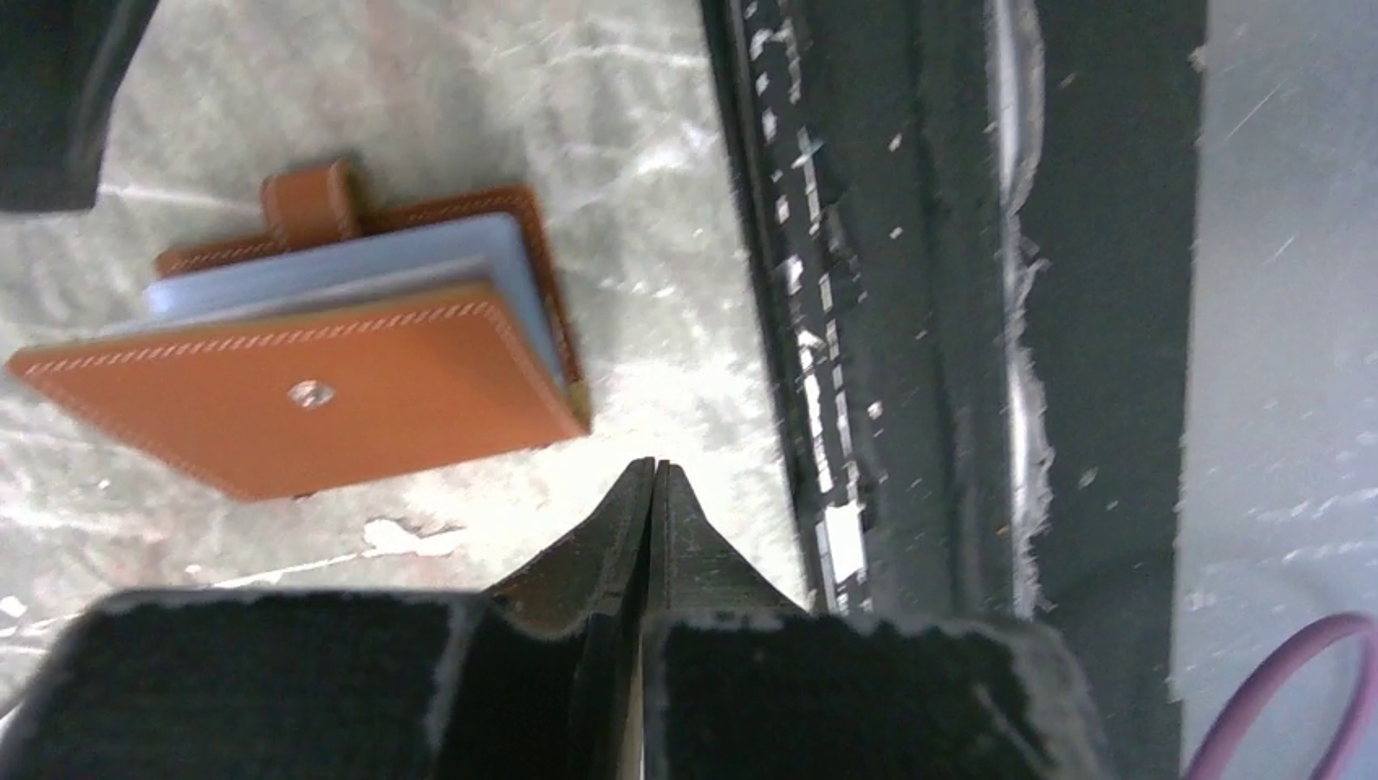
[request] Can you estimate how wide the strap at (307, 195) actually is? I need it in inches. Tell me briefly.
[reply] A grasp on the strap at (307, 195) requires a jaw opening of about 0.9 inches.
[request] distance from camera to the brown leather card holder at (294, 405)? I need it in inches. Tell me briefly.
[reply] The brown leather card holder at (294, 405) has a depth from the camera of 6.3 inches.
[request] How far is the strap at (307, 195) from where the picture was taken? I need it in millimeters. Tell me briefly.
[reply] The z-distance from the camera to the strap at (307, 195) is 172 millimeters.
